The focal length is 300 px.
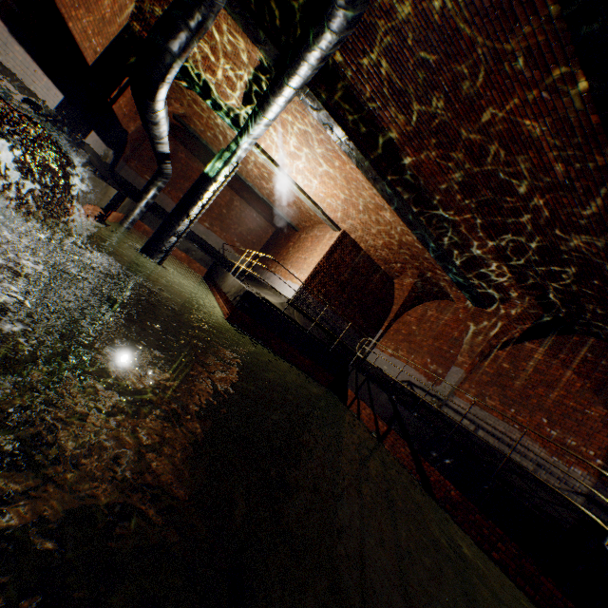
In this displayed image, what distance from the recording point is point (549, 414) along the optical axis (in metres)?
8.24

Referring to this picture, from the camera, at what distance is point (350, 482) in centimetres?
888

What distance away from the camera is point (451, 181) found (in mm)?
6820

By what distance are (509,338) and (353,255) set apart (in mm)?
6618

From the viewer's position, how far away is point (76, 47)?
7.51 meters

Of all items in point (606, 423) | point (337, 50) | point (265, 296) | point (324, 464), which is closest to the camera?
point (337, 50)

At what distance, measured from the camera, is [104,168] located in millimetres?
14008

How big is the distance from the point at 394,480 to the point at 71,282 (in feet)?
46.1

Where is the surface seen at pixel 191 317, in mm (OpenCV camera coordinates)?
(-5184, 634, 14000)

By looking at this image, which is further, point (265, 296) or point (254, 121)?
point (265, 296)

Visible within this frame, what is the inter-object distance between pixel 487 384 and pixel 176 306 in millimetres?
16428

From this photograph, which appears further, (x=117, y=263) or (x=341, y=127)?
(x=117, y=263)

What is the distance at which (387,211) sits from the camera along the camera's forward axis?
31.7ft

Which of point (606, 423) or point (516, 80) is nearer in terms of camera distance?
point (516, 80)

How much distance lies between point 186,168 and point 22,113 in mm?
15650

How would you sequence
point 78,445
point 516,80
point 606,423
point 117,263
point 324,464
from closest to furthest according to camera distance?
point 516,80
point 78,445
point 606,423
point 324,464
point 117,263

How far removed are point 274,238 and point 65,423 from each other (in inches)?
624

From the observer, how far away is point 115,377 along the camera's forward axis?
10031 millimetres

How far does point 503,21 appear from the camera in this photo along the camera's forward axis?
12.2ft

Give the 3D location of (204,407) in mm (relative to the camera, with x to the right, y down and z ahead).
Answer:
(-3289, 3414, 10070)

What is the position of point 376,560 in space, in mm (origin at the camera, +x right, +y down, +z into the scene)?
(1713, 6033, 7164)

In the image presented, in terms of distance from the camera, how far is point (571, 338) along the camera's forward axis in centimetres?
891

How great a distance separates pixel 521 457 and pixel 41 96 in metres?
15.5
